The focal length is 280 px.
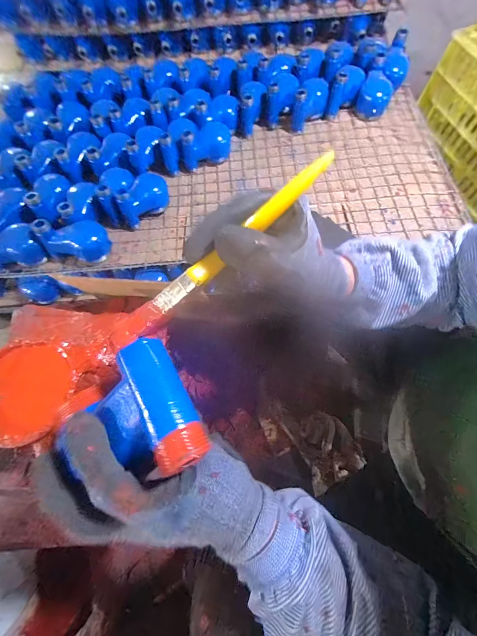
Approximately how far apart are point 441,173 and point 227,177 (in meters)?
0.53

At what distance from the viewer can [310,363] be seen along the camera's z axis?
0.72 metres

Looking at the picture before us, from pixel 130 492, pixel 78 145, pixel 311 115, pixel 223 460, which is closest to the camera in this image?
pixel 130 492

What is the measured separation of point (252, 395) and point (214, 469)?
0.53 m

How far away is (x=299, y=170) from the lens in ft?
2.41

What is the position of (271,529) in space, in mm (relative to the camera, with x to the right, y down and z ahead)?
(24, 157, 210)

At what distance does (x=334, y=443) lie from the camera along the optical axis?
64.6 cm

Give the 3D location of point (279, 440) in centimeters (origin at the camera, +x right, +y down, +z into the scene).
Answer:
(10.0, 29.9, 69.1)

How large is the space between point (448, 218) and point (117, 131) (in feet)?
2.70

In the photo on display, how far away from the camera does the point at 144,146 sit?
0.71 m

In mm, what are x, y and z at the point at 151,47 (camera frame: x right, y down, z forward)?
(-260, -807, 844)

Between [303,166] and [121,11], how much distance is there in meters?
0.65

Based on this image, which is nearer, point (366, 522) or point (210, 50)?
point (366, 522)

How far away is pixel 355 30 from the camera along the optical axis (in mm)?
825

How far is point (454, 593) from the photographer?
50.7 centimetres

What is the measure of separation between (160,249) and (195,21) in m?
0.68

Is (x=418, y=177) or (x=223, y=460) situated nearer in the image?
(x=223, y=460)

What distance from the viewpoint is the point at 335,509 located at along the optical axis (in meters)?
0.63

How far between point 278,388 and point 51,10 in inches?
45.78

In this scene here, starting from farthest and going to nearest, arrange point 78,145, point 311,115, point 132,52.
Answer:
point 132,52
point 311,115
point 78,145

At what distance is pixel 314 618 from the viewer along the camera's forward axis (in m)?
0.20

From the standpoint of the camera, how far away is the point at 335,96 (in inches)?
29.68
